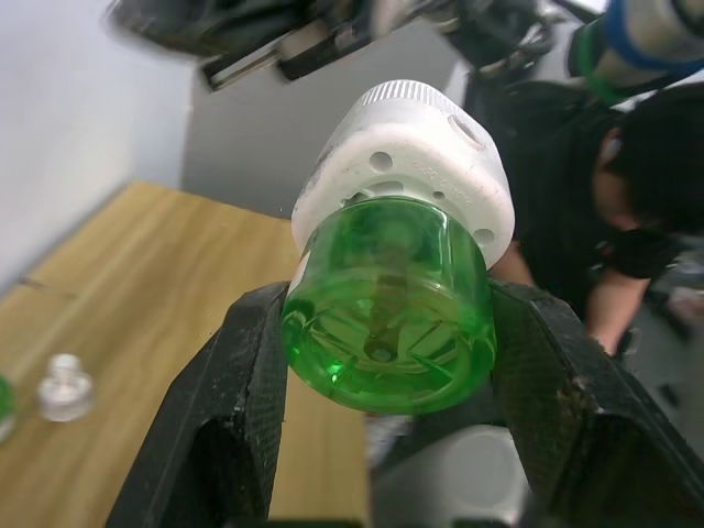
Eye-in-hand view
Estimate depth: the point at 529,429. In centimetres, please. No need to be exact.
Looks like 7 cm.
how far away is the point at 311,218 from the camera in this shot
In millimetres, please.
Close to 99 mm.
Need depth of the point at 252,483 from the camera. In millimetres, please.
The camera is 63 mm from the point at 252,483.
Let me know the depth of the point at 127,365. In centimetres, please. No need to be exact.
I'd estimate 31 cm.
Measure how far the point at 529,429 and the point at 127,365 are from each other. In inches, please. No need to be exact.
The distance is about 12 in.
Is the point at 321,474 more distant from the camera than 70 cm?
No.
